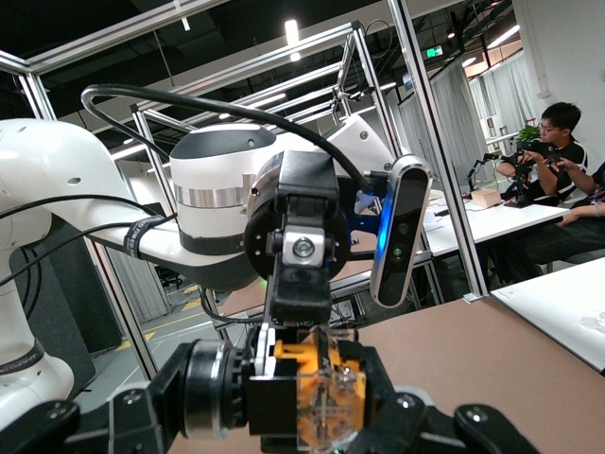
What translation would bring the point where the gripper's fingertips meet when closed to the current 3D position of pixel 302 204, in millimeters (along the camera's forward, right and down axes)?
(17, 10, -71)

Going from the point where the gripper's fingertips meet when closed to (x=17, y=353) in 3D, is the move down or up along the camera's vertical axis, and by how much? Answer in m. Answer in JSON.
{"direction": "down", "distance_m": 0.134}

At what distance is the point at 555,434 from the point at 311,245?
717 mm

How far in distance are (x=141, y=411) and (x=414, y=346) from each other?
103.9cm

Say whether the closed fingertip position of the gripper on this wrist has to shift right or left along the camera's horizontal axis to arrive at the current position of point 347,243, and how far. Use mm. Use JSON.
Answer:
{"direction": "right", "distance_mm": 37}

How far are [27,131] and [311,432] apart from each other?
478mm

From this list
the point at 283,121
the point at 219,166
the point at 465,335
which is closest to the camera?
the point at 283,121

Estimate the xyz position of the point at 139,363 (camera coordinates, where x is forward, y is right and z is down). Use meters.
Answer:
(1.265, -0.576, 0.470)

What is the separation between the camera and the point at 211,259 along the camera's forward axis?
0.337 meters

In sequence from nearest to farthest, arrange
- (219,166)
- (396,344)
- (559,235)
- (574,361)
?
(219,166), (574,361), (396,344), (559,235)

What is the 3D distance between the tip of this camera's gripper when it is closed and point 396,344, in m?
0.996

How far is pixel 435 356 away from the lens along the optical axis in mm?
960

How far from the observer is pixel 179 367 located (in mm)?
133

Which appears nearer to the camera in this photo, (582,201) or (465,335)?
(465,335)

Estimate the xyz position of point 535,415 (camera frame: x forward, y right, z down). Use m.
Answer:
(0.671, 0.427, 0.347)

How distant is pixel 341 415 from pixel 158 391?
61mm

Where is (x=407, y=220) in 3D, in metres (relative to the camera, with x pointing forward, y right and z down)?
(0.233, 0.066, -0.005)

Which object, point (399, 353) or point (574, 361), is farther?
point (399, 353)

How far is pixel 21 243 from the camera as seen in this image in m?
0.490

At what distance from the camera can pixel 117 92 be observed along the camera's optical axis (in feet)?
0.755

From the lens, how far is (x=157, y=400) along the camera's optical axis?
116 millimetres

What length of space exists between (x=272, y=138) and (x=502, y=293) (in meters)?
1.132

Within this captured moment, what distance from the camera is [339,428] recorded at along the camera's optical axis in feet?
0.407

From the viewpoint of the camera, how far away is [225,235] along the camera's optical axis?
314 millimetres

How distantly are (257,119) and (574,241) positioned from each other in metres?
2.190

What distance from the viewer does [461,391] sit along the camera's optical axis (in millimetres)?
798

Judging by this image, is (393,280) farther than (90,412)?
Yes
